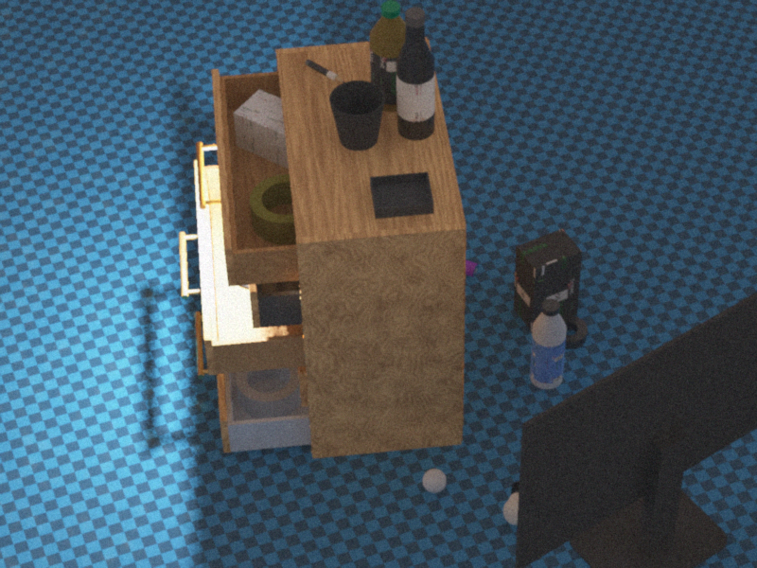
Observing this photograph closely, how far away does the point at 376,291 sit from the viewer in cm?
292.3

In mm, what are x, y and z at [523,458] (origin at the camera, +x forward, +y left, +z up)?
(2660, -207, -248)

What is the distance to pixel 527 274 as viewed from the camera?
331.6cm

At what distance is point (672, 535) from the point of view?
9.940ft

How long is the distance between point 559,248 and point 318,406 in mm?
540

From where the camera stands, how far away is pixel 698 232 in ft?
11.699

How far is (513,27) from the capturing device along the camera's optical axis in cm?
402.0

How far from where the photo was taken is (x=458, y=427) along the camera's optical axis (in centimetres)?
318.0

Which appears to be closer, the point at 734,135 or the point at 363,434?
the point at 363,434

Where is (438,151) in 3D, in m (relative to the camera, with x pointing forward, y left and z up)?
(2.973, -0.095, 0.210)

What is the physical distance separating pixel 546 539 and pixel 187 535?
0.622 meters

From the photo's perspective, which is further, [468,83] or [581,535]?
[468,83]

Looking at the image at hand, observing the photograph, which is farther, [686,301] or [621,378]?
[686,301]

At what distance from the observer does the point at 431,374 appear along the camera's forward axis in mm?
3076

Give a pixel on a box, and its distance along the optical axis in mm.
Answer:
(547,275), 3305 mm

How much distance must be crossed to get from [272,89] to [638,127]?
3.034 ft

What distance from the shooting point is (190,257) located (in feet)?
11.644

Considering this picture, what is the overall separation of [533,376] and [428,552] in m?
0.412

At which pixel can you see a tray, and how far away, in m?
[401,195], 2.899 m
